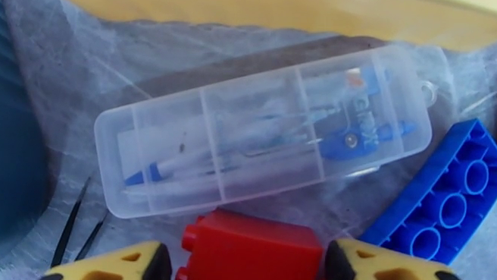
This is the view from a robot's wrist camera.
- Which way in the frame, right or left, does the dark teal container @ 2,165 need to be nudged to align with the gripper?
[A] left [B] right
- B
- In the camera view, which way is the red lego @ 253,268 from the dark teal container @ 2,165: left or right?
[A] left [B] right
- B
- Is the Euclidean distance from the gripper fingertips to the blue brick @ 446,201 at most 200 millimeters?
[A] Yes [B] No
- A
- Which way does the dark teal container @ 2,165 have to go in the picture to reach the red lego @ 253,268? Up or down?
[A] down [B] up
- A
